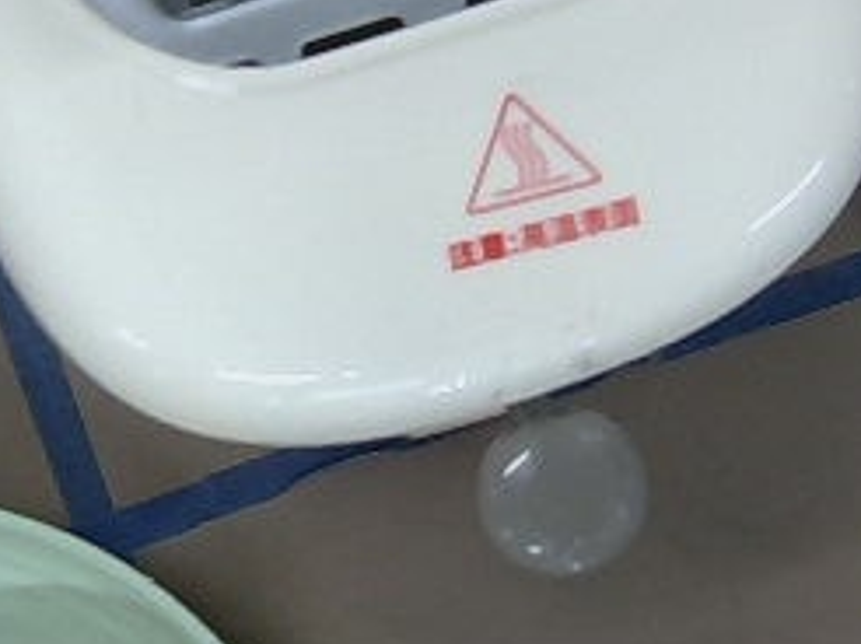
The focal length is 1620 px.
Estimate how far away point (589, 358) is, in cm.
21.6
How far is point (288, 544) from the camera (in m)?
0.37
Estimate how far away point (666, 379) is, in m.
0.37
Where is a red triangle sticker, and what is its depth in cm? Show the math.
Position in the image: (533, 162)
Edge pixels: (480, 212), (557, 135)
Size in the image = √((557 − 480)² + (212 − 135)²) = 109 px
Physical size ≈ 1.4 cm
Distance = focal length × physical size / size in the image = 1620 × 1.4 / 109 = 20.8 cm
